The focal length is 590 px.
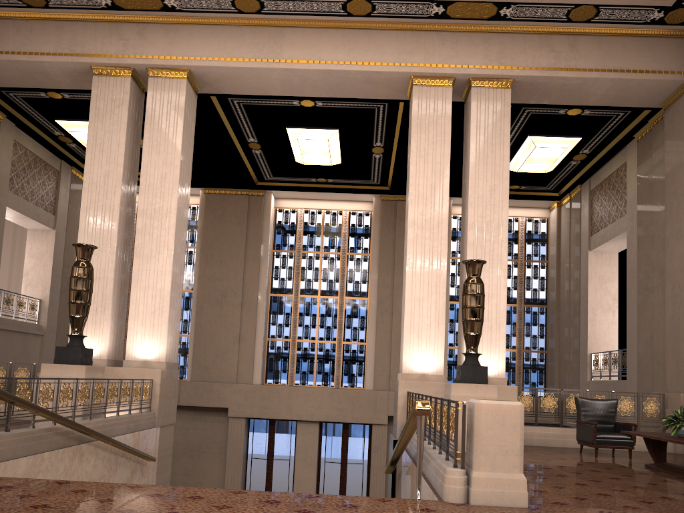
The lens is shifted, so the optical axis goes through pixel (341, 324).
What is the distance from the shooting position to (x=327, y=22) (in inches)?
409

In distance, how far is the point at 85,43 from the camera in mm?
10532

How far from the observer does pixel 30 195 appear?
14223 mm

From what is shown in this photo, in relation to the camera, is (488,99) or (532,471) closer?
(532,471)

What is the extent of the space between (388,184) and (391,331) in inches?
164

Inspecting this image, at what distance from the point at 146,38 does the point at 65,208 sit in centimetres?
686

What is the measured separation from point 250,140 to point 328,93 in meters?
3.39

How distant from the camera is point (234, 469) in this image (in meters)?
16.2

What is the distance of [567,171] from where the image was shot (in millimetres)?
15031

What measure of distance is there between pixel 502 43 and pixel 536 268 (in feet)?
27.6

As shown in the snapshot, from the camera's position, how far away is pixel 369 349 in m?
16.8

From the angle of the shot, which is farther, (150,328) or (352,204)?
(352,204)

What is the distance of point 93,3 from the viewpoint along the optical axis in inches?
403

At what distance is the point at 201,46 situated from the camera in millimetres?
10463

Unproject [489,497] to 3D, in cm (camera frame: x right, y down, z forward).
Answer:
(114, 135, 456)

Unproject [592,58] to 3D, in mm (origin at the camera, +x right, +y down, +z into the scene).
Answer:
(4349, -4618, 10232)

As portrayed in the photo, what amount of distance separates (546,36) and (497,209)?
3.18 m

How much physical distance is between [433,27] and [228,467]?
1190 centimetres

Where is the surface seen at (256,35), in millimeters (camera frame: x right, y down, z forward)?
(-1513, -5123, 10457)

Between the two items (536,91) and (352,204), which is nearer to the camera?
(536,91)

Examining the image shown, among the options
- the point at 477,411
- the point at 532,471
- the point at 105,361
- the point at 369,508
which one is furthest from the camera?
the point at 105,361

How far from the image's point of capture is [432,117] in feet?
34.1

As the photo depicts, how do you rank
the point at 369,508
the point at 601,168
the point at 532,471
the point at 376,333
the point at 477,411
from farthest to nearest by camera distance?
the point at 376,333 > the point at 601,168 > the point at 532,471 > the point at 477,411 > the point at 369,508
